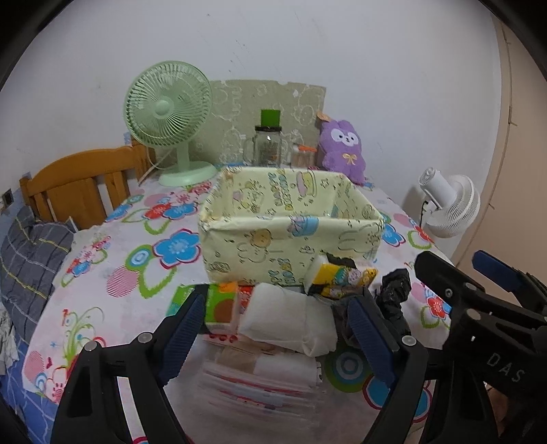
Prompt: Depth reading at the spot at [315, 315]? Use a full sentence.
Response: Judging by eye, the spot at [315, 315] is 19.3 centimetres from the camera.

Prompt: Is the spot at [262, 324] further back in the scene than the spot at [154, 128]?
Response: no

Prompt: How far is the spot at [154, 128] to the spot at [199, 343]? Use a full sentence.
Response: The real-world distance between the spot at [154, 128] and the spot at [199, 343] is approximately 43.9 centimetres.

Prompt: Taking 40 centimetres as the threshold, is the spot at [199, 343] beyond it from the camera?
Response: no

Prompt: Please report the distance between the lens and the spot at [327, 79]. Use a full sentence.
Response: The spot at [327, 79] has a depth from the camera of 51.7 centimetres.

